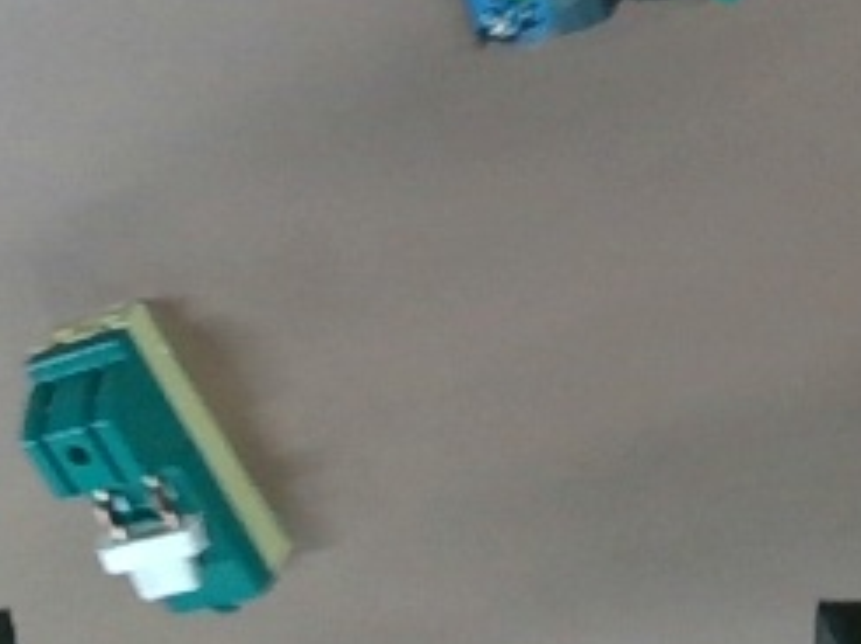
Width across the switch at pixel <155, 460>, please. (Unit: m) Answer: 0.053
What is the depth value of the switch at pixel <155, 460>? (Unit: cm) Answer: 47.6
